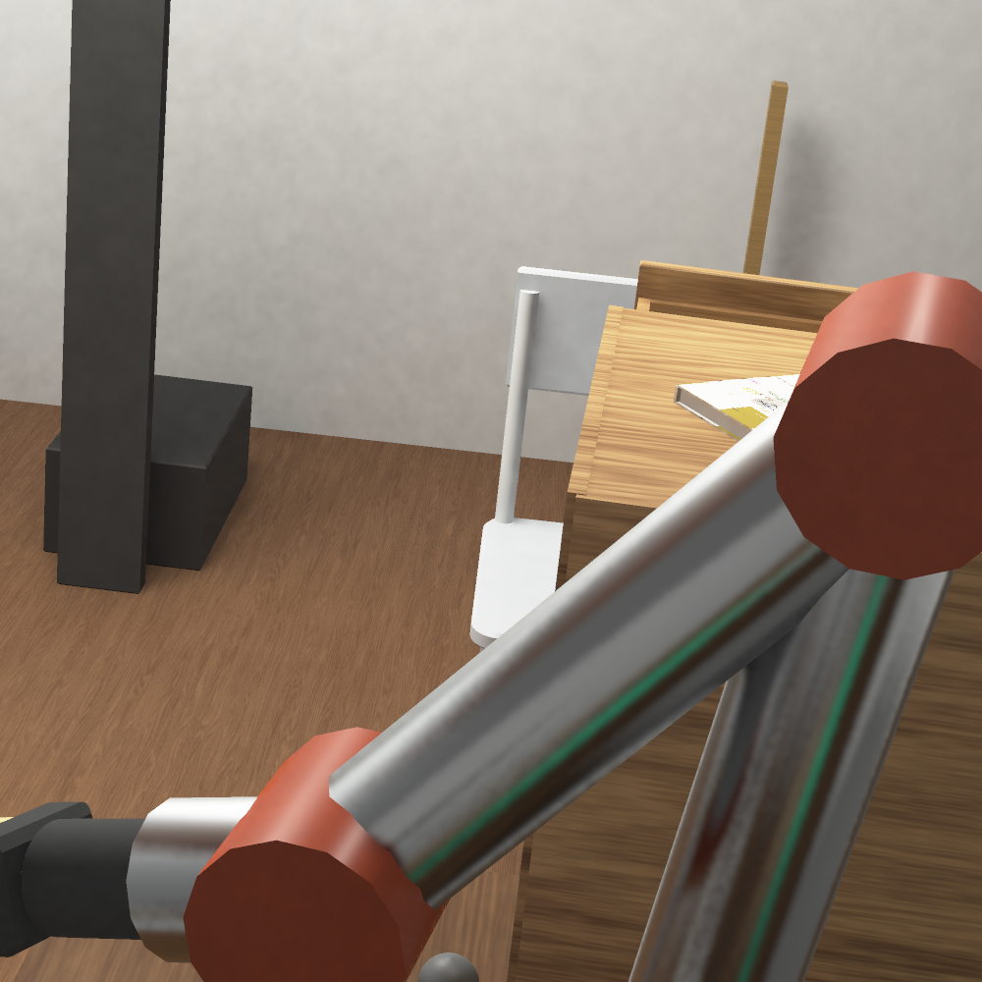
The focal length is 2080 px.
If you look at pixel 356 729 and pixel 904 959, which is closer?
pixel 356 729

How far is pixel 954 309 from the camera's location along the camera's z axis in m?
0.681

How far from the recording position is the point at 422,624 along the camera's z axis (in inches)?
151.17

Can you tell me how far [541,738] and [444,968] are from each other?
2.504ft

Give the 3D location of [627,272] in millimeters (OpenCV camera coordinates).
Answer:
(296, -475, 4533)

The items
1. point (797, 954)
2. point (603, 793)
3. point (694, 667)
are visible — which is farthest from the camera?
point (603, 793)

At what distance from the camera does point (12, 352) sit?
4.663 meters

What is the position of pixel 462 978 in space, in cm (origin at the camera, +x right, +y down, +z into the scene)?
(-2.0, 33.2, 141.8)

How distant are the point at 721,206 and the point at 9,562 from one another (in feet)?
5.512

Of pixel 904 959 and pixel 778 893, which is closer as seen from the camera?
pixel 778 893

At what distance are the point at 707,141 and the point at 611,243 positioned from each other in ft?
0.980

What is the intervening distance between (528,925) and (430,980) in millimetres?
430

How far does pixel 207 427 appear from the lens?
4.066 meters

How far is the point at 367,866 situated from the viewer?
69.8cm

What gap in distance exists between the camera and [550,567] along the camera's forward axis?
2.990m

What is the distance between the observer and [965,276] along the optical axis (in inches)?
177.27

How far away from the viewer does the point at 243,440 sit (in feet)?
14.035

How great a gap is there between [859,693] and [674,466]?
28.8cm

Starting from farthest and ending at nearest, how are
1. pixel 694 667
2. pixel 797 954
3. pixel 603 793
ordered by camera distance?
pixel 603 793 > pixel 797 954 > pixel 694 667

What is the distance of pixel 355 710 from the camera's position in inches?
137.87

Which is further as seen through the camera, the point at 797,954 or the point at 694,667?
the point at 797,954

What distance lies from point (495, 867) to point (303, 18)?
2.044 m

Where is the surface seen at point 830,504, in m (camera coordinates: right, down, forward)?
(0.108, 0.004, 0.666)
